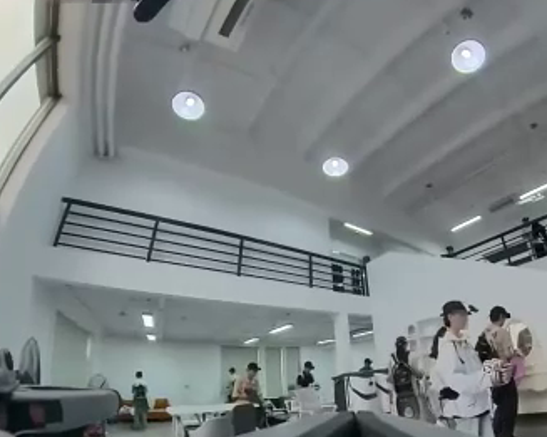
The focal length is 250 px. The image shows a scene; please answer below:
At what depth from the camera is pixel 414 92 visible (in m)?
4.450

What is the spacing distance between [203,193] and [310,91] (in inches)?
111.05

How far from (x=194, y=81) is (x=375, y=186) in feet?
16.257

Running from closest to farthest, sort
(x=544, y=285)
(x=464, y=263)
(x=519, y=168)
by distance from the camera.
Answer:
1. (x=544, y=285)
2. (x=464, y=263)
3. (x=519, y=168)

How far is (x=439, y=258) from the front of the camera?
386.3 centimetres

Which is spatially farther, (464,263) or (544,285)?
(464,263)

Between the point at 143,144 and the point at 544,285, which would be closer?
the point at 544,285

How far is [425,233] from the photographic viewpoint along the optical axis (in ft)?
24.581

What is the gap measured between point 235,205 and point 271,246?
114.3 cm

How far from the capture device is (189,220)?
484.0cm

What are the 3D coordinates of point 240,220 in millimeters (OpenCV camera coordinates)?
(-662, 27, 5259)

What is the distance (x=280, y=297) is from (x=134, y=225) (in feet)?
9.037

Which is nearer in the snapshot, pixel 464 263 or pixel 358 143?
pixel 464 263

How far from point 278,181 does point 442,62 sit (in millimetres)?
4097

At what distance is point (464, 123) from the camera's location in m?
4.522

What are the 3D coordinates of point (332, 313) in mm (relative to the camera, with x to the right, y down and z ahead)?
(1138, 1934, 4801)

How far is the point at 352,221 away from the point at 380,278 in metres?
1.821

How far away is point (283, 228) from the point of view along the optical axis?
562.3 centimetres

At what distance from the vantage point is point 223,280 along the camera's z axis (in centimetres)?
422.1

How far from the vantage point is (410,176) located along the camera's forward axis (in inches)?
240.07

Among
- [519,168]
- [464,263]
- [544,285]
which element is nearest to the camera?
[544,285]

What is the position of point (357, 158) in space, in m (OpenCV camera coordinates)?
(1.971, -1.555, 6.113)

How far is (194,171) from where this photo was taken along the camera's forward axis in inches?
211.77
